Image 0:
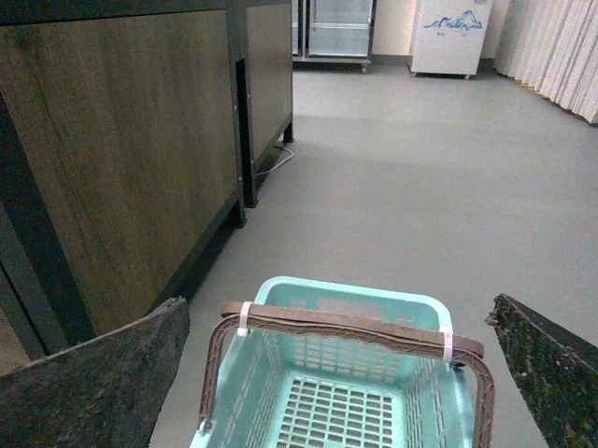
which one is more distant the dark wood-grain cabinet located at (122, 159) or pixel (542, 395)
The dark wood-grain cabinet located at (122, 159).
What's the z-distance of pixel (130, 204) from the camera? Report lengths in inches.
22.2 inches.
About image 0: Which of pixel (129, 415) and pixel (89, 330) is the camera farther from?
Pixel (89, 330).
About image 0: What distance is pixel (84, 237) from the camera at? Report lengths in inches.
18.6 inches.
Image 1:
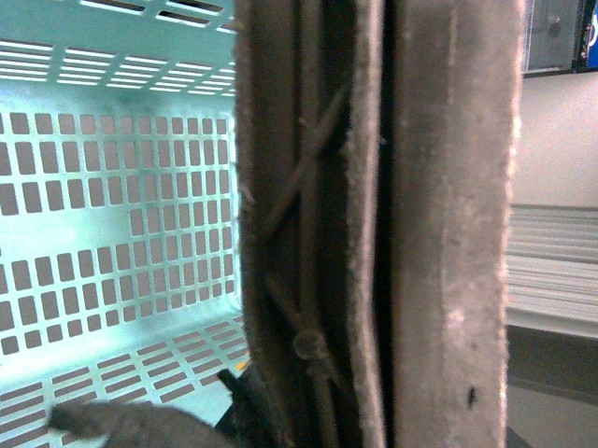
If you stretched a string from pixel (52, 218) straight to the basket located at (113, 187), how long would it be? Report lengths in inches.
1.8 inches.
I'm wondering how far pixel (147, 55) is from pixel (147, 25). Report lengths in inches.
1.5 inches.
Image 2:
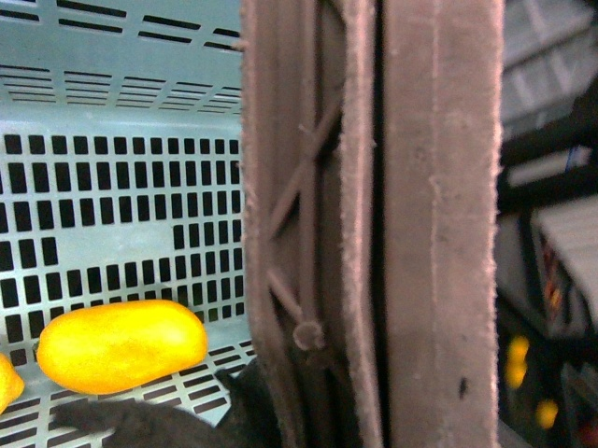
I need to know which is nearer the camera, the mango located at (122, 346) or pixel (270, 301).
Pixel (270, 301).
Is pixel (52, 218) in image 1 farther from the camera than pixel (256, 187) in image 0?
No.
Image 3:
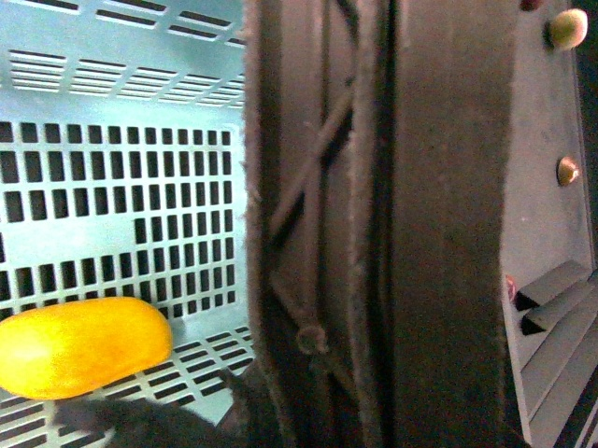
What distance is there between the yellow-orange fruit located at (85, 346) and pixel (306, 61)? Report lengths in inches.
10.1 inches.
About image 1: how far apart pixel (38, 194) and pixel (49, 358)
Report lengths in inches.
4.8 inches.
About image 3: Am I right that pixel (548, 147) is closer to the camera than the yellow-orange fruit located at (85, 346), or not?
No.
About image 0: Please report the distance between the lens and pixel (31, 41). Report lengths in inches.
14.8 inches.
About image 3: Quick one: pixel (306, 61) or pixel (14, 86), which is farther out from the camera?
Pixel (14, 86).
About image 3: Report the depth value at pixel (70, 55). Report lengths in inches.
7.6 inches.
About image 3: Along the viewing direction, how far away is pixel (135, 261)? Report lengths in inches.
11.9 inches.
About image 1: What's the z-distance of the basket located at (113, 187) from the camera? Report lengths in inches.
10.7 inches.
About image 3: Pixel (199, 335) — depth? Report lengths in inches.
13.3 inches.
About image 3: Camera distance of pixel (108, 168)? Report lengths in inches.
11.2 inches.
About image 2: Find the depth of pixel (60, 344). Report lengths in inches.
9.6 inches.
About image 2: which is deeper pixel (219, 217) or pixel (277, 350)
Pixel (219, 217).
